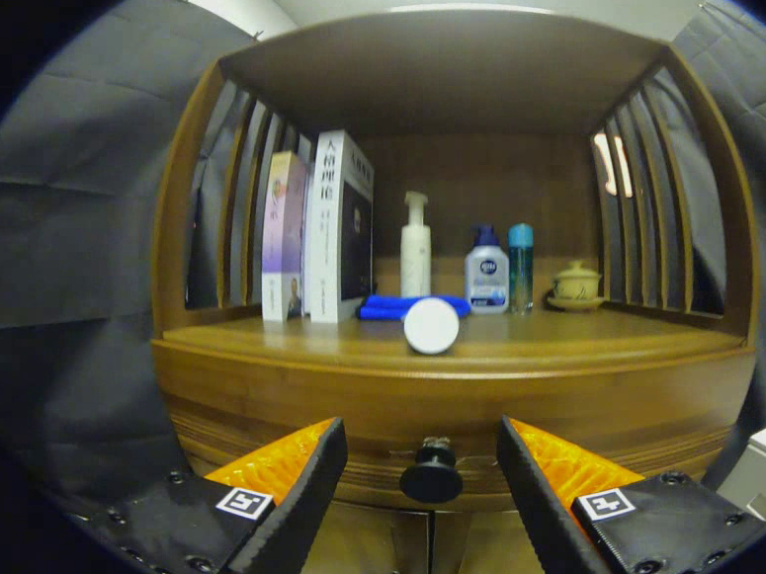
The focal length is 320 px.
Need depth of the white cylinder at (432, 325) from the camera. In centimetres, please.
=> Roughly 21.1 cm from the viewpoint.
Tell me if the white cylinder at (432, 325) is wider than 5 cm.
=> No.
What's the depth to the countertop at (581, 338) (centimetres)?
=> The countertop at (581, 338) sits about 26.1 cm away.
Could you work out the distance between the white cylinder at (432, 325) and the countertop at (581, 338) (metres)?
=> I get 0.142 m.
